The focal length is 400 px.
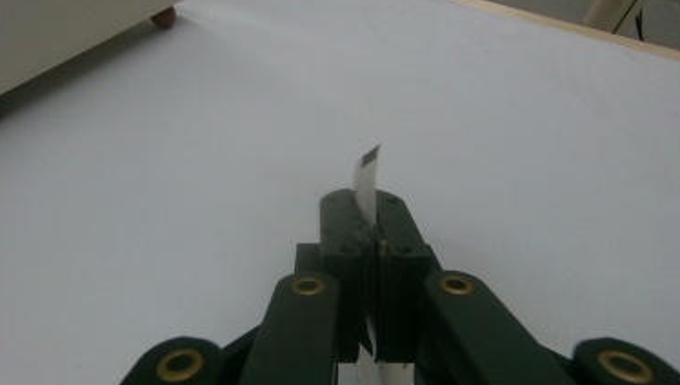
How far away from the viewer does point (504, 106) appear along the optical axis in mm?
237

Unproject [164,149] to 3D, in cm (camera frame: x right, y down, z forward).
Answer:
(-8.6, -2.1, 18.8)

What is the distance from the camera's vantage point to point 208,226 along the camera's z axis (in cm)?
16.4

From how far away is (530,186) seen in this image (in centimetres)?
19.8

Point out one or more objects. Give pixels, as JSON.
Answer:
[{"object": "paper slip", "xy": [368, 171]}]

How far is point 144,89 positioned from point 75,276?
11.4 cm

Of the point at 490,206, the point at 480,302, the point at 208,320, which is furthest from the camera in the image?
the point at 490,206

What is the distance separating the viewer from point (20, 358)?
12.4 cm

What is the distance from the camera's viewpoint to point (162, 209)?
0.546ft

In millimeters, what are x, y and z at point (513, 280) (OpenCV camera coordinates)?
(70, 36, 163)

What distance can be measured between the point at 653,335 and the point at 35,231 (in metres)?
0.25

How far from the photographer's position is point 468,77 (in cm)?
25.2

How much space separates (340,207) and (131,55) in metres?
0.20

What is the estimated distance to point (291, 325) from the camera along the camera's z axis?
2.37 inches

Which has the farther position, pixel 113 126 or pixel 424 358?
pixel 113 126

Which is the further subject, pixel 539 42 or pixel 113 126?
pixel 539 42

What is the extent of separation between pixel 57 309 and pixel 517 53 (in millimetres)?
298

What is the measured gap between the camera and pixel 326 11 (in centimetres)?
28.9
